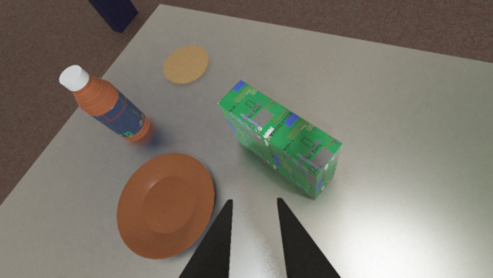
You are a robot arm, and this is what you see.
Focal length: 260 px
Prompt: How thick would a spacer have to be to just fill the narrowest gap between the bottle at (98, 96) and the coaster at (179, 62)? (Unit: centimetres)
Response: Approx. 8 cm.

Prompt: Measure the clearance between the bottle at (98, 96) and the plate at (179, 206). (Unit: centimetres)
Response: Approx. 6 cm.

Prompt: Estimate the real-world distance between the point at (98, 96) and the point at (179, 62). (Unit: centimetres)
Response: Approx. 18 cm.

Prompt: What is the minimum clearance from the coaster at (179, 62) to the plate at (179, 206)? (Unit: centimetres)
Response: Approx. 14 cm.

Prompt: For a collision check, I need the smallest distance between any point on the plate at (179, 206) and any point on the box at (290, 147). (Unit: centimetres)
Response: Approx. 6 cm.

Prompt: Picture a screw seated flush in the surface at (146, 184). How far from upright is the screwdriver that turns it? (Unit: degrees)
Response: Approx. 28 deg.

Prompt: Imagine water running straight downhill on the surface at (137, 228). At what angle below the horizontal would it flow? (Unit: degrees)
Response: Approx. 24 deg.

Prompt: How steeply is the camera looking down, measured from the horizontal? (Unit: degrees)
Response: Approx. 61 deg.

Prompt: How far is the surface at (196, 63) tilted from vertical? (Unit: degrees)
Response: Approx. 90 deg.

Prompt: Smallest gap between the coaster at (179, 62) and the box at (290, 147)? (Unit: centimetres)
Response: Approx. 14 cm.

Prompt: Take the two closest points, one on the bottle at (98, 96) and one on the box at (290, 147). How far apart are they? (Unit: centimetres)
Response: Approx. 16 cm.

